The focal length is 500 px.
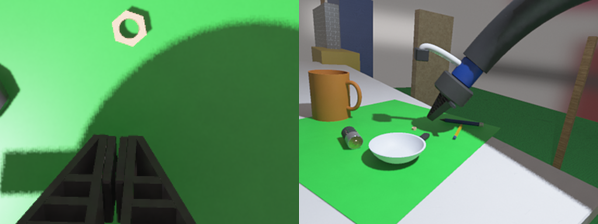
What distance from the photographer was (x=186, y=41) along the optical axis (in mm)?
155

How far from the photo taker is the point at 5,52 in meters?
0.152

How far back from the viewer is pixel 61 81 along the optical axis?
6.07 inches

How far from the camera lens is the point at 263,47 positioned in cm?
15.7

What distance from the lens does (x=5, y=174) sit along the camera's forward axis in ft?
0.515
